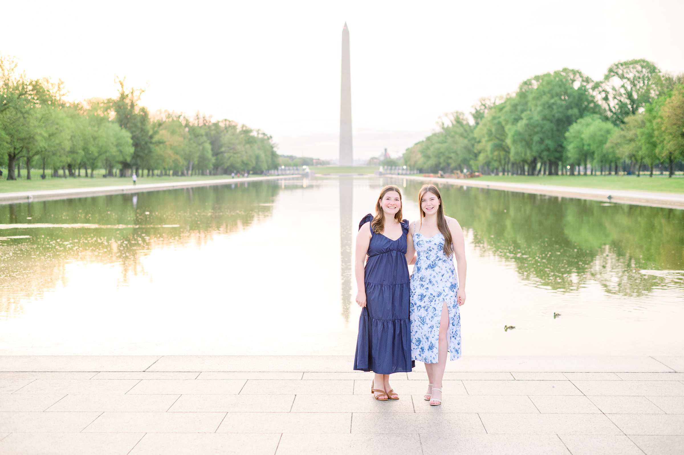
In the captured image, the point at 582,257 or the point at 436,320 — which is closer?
the point at 436,320

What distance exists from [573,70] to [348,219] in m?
58.6

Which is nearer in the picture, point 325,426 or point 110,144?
point 325,426

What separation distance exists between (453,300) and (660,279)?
6843 millimetres

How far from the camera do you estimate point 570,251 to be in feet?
42.0

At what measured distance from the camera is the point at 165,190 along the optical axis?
4838cm

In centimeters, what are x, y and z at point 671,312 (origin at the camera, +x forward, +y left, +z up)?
(763, -421, -109)

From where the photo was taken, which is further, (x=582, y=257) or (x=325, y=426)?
(x=582, y=257)

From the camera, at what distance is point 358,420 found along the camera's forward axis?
387 cm

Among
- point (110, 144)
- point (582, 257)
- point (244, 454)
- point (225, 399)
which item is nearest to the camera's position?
point (244, 454)

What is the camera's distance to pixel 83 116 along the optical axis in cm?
7256

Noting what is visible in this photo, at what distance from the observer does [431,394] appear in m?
4.20

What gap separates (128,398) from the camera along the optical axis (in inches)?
166

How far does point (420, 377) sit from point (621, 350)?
2556 mm

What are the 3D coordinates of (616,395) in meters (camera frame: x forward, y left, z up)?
(4.21, -1.94, -1.19)

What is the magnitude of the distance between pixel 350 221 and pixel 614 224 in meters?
8.24

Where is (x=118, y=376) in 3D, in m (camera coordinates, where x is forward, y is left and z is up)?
(4.68, 1.76, -1.17)

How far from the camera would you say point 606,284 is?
370 inches

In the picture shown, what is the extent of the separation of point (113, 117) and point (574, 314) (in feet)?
255

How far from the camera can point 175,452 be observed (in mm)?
3412

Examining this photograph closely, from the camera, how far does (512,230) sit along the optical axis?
1691cm

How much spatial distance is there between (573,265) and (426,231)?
7574 mm

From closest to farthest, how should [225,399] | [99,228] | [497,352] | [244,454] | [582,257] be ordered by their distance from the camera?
[244,454] → [225,399] → [497,352] → [582,257] → [99,228]
